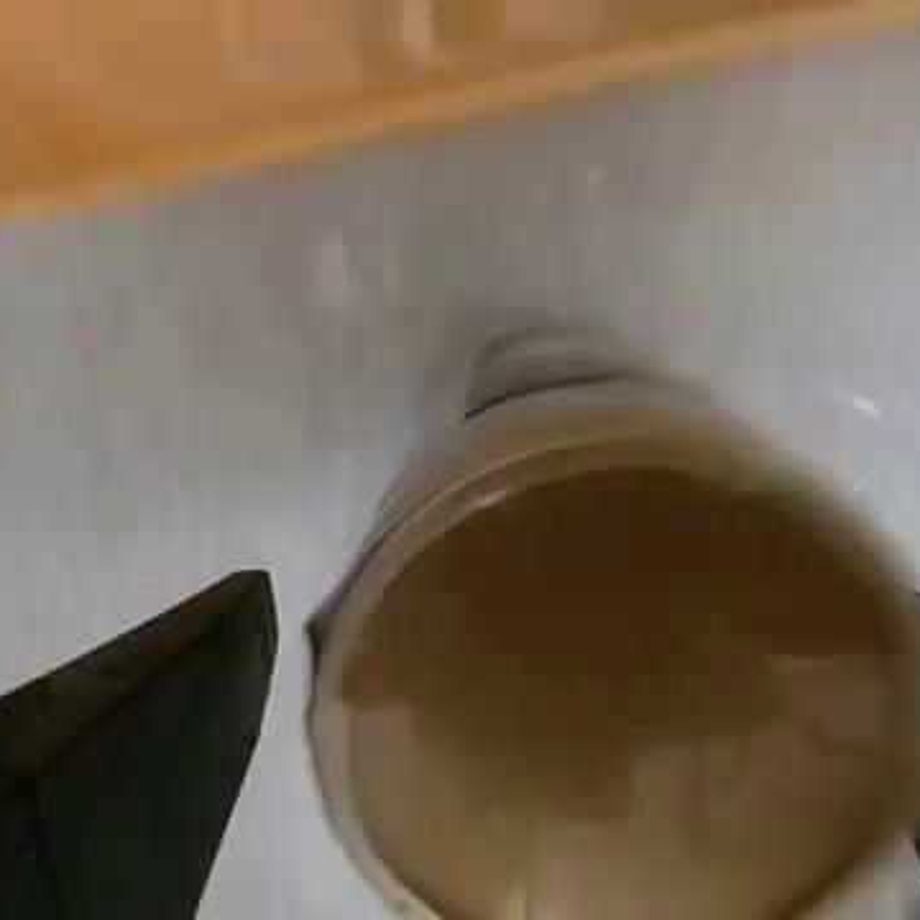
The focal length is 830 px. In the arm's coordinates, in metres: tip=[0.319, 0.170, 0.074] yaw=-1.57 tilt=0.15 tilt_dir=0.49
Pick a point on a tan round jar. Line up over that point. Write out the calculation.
Tan round jar: at (629, 650)
Spot straight below the gripper: (552, 603)
Offset right in the picture ≈ 0.007 m
Offset up in the picture ≈ 0.006 m, ignoring height (the point only appears below the landing spot because of the viewpoint)
Picture right, in the arm's axes = (cos(yaw), sin(yaw)) = (cos(-1.57), sin(-1.57)) = (0.001, -1.000)
Picture up, in the arm's axes = (-sin(yaw), cos(yaw)) = (1.000, 0.001)
Move = offset right × picture right + offset up × picture up = 0.007 × (0.001, -1.000) + 0.006 × (1.000, 0.001) = (0.006, -0.007) m
New position = tip + move = (0.319, 0.170) + (0.006, -0.007) = (0.325, 0.163) m
Distance to move = √(0.006² + (-0.007)²) = 0.009 m
Lined up before the move (within 0.02 m)? 0.009 < 0.02, so yes
